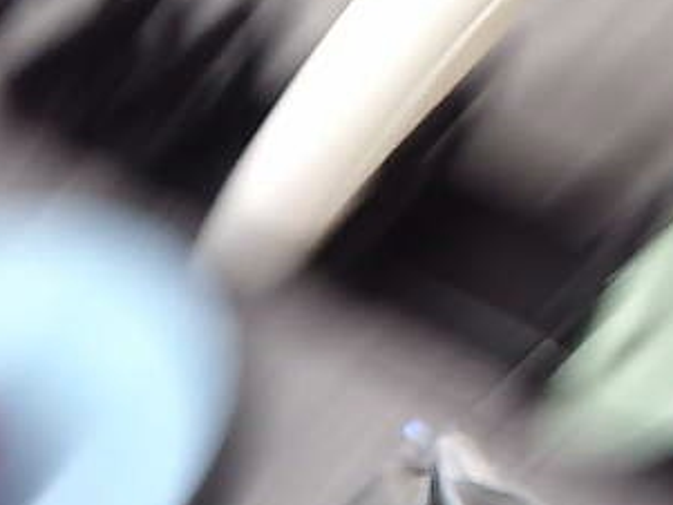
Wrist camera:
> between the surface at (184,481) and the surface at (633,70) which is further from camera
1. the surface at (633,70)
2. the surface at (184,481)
1. the surface at (633,70)
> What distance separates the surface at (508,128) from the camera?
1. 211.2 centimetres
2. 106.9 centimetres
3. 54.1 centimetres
3. 54.1 centimetres
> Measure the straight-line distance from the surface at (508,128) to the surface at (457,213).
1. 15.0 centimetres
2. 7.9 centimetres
2. 7.9 centimetres
